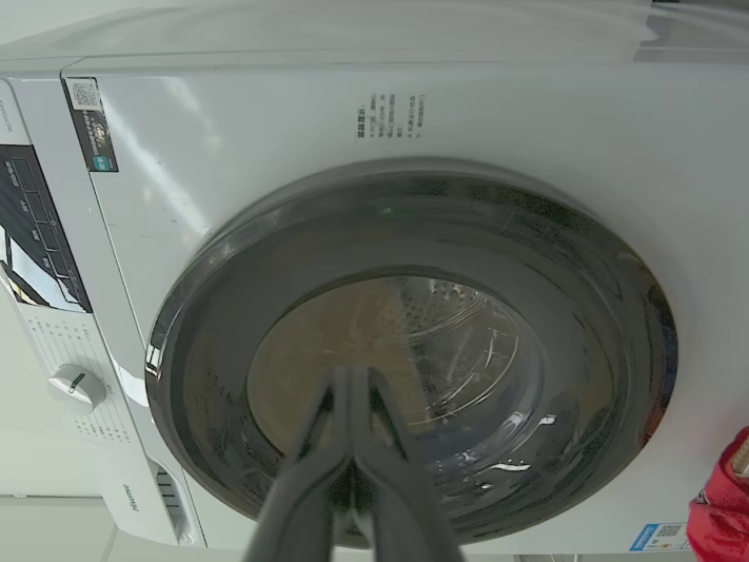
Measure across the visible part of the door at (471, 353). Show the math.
True size ≈ 43.6 cm
Endpoints: (158, 317), (666, 376)
Apparent size = √((666 - 158)² + (376 - 317)²) = 511 px
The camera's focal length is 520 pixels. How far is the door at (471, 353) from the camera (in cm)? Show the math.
Depth = focal length × true size / apparent size = 520 × 43.6 / 511 = 44.4 cm
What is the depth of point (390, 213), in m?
0.36
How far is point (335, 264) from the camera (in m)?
0.41
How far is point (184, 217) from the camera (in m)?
0.42
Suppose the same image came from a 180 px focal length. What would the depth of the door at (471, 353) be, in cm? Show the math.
Depth = focal length × true size / apparent size = 180 × 43.6 / 511 = 15.4 cm
